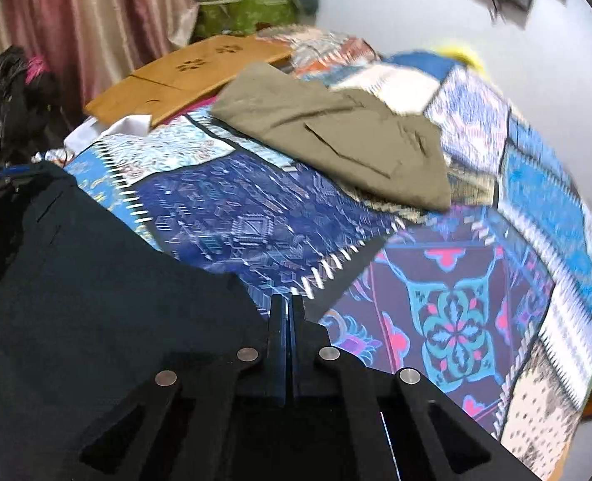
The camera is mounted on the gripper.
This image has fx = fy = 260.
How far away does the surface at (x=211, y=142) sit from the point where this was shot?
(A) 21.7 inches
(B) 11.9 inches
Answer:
(B) 11.9 inches
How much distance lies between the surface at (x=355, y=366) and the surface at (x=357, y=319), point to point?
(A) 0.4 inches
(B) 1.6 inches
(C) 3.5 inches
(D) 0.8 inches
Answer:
(C) 3.5 inches
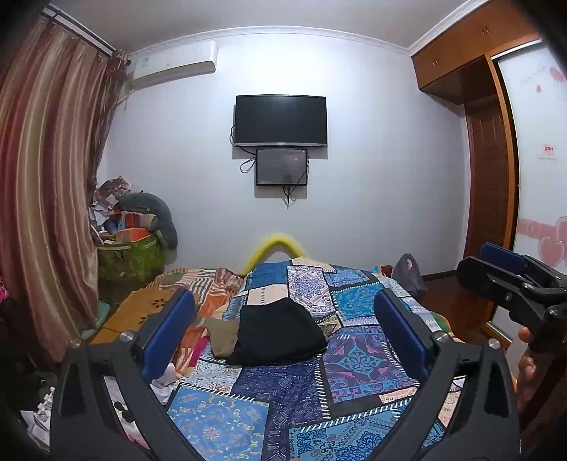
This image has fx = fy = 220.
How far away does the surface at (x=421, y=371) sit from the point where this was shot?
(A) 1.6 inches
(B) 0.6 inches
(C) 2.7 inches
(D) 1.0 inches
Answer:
(C) 2.7 inches
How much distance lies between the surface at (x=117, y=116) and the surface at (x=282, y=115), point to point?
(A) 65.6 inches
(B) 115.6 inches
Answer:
(A) 65.6 inches
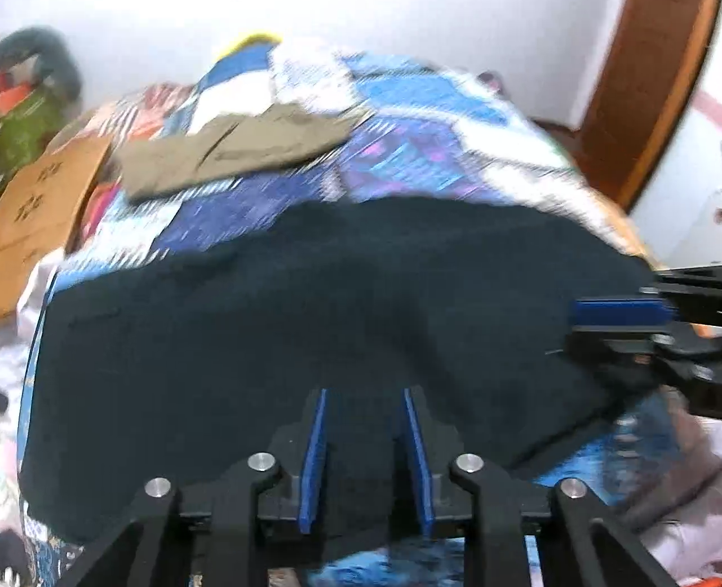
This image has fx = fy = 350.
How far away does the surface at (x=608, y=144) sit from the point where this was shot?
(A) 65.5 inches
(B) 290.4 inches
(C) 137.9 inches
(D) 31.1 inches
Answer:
(A) 65.5 inches
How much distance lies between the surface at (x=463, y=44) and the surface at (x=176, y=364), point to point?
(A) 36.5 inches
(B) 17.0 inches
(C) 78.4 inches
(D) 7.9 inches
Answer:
(C) 78.4 inches
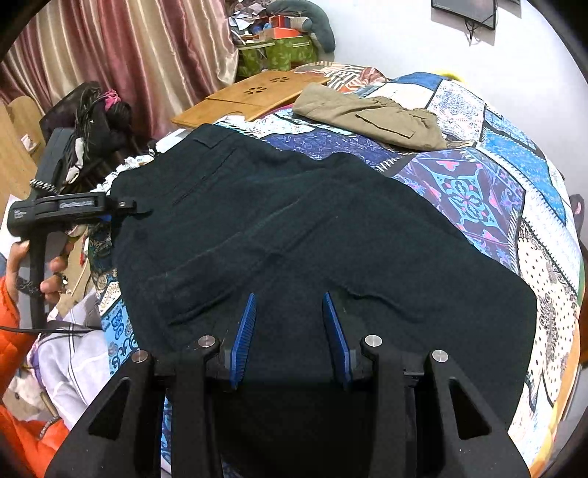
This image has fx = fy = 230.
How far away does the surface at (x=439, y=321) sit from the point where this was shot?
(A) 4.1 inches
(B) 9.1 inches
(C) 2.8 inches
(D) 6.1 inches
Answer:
(A) 4.1 inches
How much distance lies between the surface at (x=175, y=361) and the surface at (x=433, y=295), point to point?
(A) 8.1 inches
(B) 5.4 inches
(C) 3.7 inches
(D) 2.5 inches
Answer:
(B) 5.4 inches
